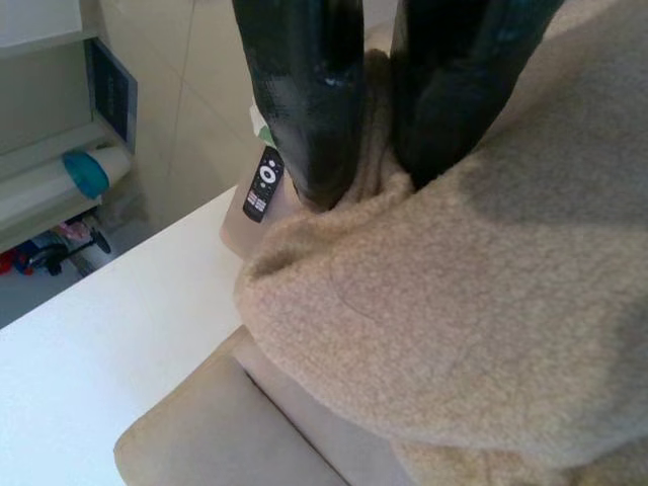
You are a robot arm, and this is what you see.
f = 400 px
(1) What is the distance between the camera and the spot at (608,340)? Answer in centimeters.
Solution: Depth: 6.0 cm.
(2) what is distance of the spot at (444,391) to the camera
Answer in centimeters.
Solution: Close to 6.6 cm.
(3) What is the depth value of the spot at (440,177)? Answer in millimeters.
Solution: I'd say 67 mm.
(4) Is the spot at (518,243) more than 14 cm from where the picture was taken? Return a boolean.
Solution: False
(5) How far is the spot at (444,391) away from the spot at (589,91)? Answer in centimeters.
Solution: Roughly 5.5 cm in a straight line.
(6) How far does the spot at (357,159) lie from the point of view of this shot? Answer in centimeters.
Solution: Approximately 6.8 cm.
